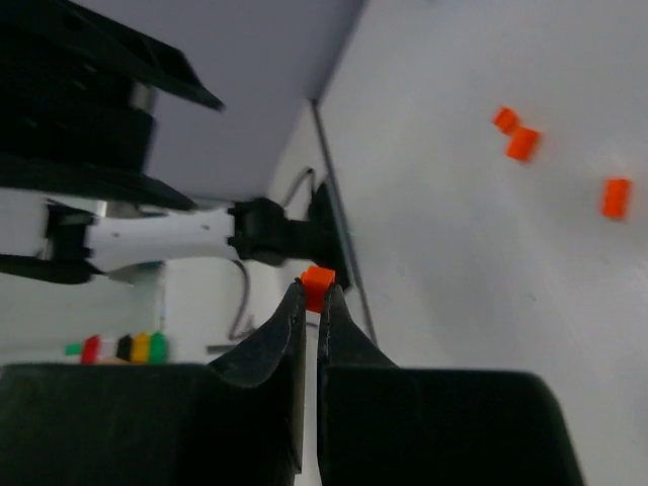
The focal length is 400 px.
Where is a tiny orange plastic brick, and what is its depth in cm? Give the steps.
Pixel: (618, 187)
Edge pixels: (612, 218), (619, 177)
Apparent size = √((619 − 612)² + (218 − 177)²) = 42 px
Physical size ≈ 2.6 cm
Depth = focal length × physical size ÷ apparent size = 400 × 2.6 ÷ 42 = 24.8 cm
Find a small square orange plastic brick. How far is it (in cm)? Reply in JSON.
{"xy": [507, 120], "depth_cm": 33.4}
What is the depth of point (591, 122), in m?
0.272
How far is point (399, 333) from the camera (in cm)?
46.9
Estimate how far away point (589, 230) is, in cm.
26.7
